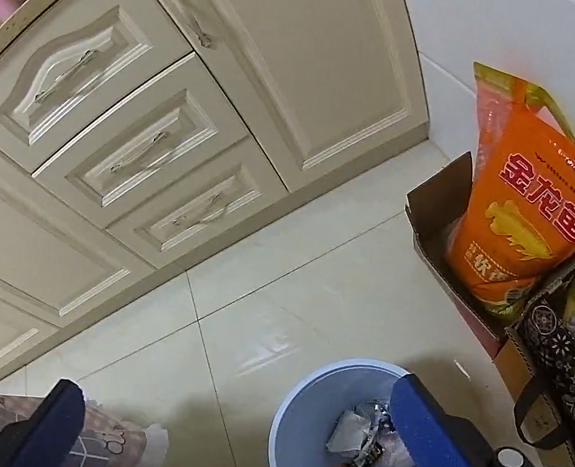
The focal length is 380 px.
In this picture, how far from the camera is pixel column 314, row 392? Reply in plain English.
It's roughly 553 mm from the lens.
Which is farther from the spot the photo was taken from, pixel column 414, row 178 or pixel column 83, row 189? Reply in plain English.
pixel column 414, row 178
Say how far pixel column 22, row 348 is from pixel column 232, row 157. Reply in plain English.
Around 970 mm, point to point.
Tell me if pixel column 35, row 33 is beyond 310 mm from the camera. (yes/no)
yes
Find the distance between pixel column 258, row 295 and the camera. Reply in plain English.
Pixel column 258, row 295 sits about 950 mm away.
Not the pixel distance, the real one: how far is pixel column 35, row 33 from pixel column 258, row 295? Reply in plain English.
767 mm
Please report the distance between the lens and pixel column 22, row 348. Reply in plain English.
It's about 1029 mm away.
